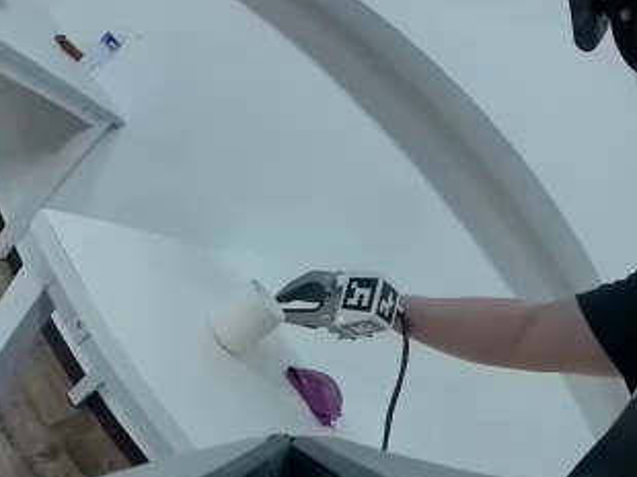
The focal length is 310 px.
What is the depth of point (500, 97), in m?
0.580
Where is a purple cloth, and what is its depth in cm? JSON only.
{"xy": [323, 393], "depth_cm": 58.6}
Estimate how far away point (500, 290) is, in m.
0.734
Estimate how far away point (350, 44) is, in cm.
77.2
